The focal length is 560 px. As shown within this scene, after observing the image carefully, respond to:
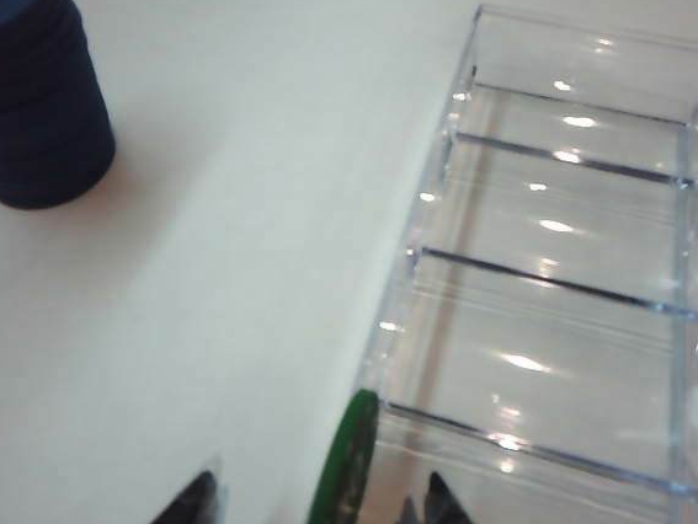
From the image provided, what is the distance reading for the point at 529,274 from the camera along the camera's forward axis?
0.149m

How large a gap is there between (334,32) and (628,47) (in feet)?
0.342

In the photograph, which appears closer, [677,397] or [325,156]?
[677,397]

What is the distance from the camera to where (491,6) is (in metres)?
0.210

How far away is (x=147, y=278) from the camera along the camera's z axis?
0.153 metres

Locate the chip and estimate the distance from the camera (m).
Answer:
(342, 471), 0.090 m

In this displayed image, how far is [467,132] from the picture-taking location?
0.581 ft

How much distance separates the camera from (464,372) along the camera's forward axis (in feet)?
0.445

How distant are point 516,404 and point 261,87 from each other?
0.426 ft

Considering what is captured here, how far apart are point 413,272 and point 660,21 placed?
0.465 feet

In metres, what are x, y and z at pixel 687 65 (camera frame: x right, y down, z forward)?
(0.116, -0.068, 0.189)

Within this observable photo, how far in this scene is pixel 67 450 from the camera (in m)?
0.130

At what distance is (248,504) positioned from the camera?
4.80 inches

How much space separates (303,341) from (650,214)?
0.345ft

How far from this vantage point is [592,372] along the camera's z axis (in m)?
0.134

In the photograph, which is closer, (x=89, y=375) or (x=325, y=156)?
(x=89, y=375)

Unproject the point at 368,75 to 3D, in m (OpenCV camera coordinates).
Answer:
(0.007, -0.064, 0.192)

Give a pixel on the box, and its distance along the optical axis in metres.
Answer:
(560, 319), 0.142 metres

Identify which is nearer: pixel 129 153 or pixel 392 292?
pixel 392 292
